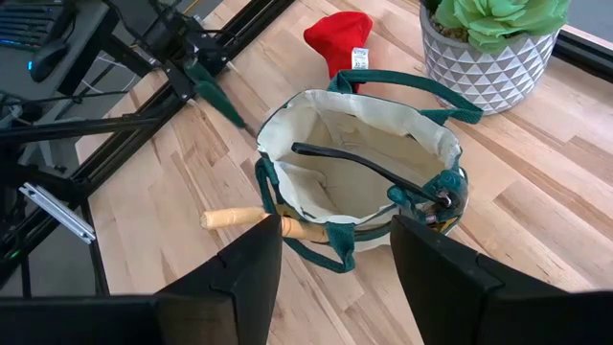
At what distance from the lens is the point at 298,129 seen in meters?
0.345

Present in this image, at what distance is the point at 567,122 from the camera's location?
34.7cm

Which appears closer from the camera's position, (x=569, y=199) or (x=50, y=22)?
(x=569, y=199)

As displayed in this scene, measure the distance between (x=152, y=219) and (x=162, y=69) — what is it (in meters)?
0.363

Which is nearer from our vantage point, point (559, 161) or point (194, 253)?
point (559, 161)

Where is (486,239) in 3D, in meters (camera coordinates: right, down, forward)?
(0.190, 0.073, 0.338)

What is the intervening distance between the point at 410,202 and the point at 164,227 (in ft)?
1.538

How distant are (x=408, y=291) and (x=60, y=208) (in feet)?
2.314

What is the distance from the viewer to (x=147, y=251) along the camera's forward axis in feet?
1.736

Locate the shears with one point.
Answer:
[222,101]

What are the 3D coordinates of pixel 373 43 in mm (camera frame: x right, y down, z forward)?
(97, -207, 498)

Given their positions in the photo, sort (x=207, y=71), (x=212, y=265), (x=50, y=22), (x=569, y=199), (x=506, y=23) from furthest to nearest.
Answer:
(x=50, y=22)
(x=207, y=71)
(x=569, y=199)
(x=506, y=23)
(x=212, y=265)

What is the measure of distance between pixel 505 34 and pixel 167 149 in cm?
57.0

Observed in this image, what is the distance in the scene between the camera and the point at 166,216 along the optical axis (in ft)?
1.777

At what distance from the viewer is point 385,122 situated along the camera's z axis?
11.73 inches

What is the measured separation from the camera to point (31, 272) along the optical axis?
636mm

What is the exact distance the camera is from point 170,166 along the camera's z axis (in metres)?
0.583

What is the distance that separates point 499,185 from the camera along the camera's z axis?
35.2cm
